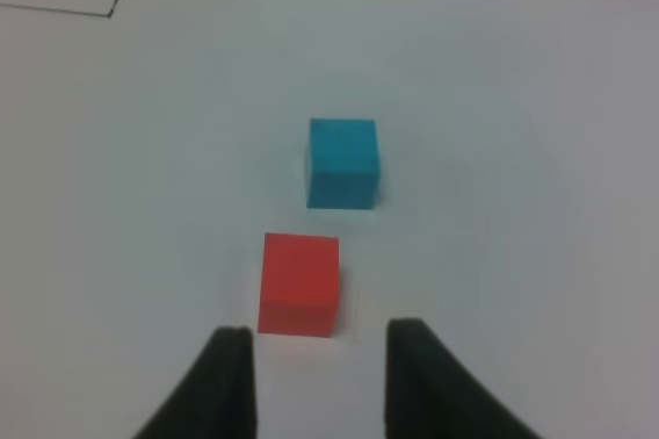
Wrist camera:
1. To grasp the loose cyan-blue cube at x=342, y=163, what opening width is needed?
Around 0.041m across.
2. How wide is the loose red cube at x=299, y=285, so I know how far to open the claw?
Approximately 0.041m.
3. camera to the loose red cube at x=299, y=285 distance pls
Estimated at 0.362m.
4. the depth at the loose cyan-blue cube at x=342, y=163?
Approximately 0.410m.
